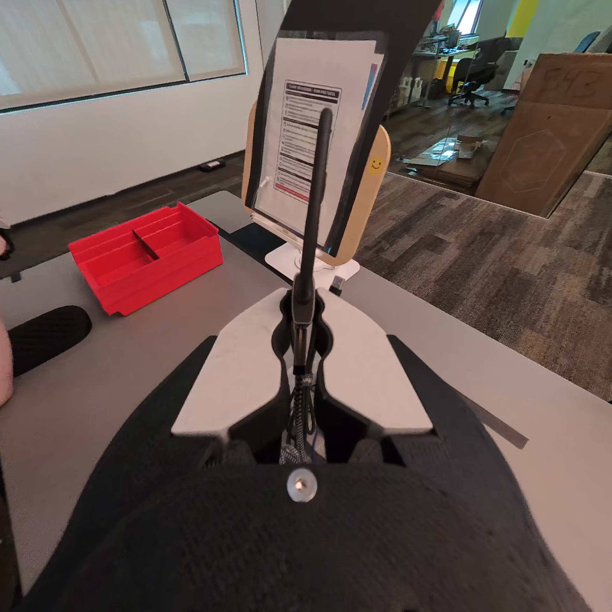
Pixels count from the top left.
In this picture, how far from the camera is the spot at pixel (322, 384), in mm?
76 mm
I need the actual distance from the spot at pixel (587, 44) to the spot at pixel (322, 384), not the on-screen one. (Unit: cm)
611.1 cm
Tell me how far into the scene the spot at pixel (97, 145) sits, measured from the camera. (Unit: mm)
2284 mm
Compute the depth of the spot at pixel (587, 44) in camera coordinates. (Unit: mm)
3412 mm
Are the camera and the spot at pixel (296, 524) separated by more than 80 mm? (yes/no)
no
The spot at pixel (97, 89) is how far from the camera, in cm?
217.2 cm
